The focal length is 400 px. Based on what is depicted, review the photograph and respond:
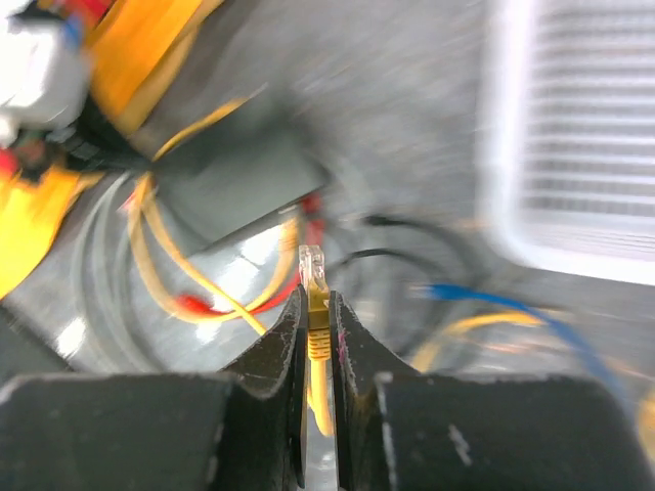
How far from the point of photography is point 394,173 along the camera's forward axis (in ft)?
1.234

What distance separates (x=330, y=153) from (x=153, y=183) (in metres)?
0.181

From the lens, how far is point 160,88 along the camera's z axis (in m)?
0.422

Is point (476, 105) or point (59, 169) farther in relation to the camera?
point (476, 105)

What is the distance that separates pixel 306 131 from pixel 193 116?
0.128m

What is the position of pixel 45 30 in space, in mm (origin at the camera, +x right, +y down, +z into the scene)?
(-138, -107, 195)

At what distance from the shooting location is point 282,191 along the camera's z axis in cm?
36.1

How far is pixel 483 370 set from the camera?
0.357m

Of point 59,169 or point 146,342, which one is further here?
point 146,342

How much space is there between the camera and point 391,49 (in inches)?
14.87

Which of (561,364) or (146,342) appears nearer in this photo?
(561,364)

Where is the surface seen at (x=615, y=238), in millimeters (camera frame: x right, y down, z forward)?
(240, -6, 328)

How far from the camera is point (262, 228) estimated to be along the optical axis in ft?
1.329

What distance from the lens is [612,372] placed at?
13.09 inches

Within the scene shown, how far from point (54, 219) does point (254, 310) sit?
24.7cm

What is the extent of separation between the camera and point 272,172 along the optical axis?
362 millimetres

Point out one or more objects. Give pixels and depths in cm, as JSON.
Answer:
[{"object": "yellow plug", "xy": [314, 268], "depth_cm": 14.7}]

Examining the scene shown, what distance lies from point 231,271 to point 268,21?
0.849 ft
